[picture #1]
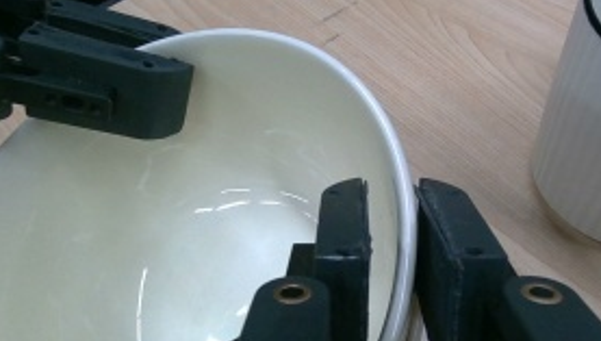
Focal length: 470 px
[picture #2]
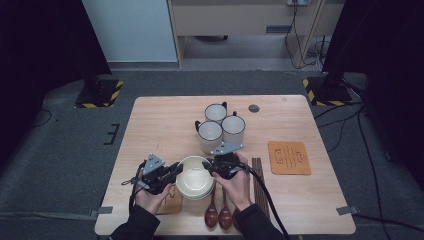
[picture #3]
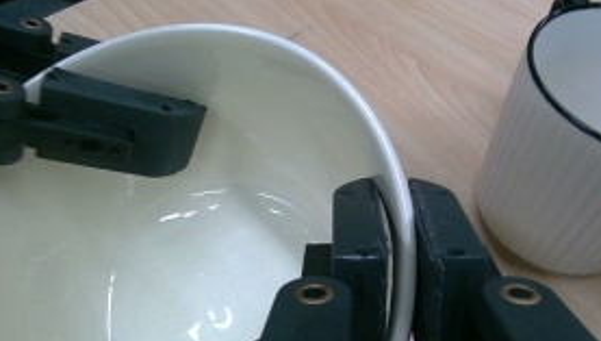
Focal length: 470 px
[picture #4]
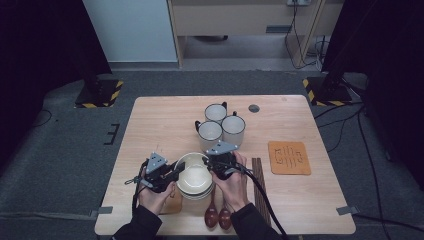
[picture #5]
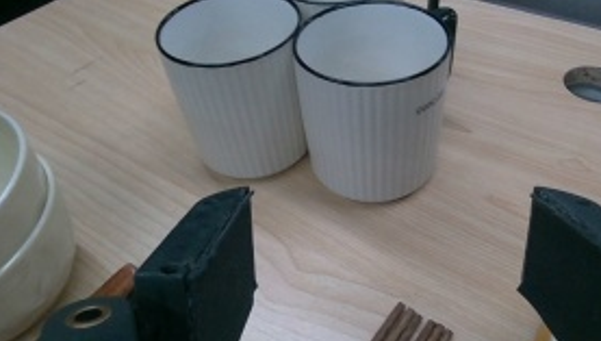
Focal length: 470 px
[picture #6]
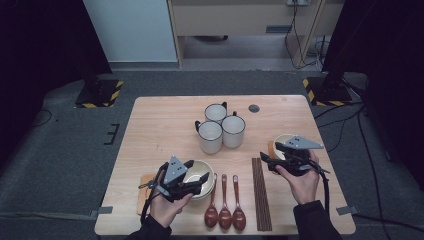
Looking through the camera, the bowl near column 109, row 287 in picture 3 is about 159 mm away.
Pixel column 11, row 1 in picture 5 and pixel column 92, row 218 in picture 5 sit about 1286 mm from each other.
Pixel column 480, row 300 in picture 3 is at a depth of 67 mm.
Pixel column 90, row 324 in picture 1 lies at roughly 152 mm from the camera.
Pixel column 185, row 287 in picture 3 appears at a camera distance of 165 mm.
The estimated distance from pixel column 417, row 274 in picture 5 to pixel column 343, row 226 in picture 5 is 55 mm.
